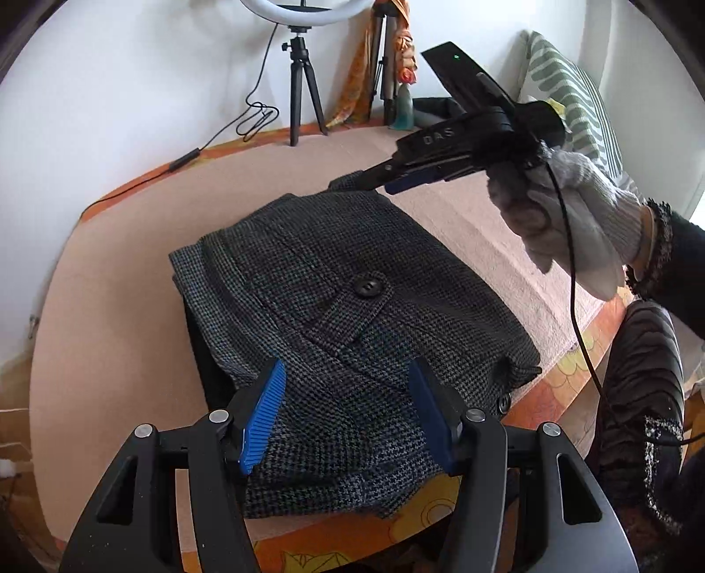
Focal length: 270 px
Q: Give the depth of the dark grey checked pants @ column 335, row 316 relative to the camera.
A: It's about 0.163 metres away.
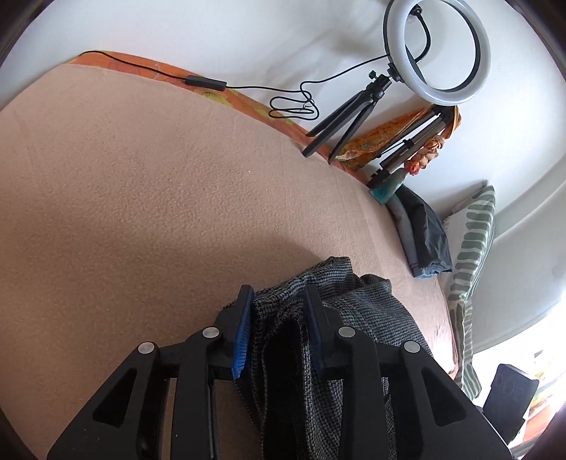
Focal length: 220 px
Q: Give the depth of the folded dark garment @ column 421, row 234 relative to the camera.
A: It's about 0.435 metres away.
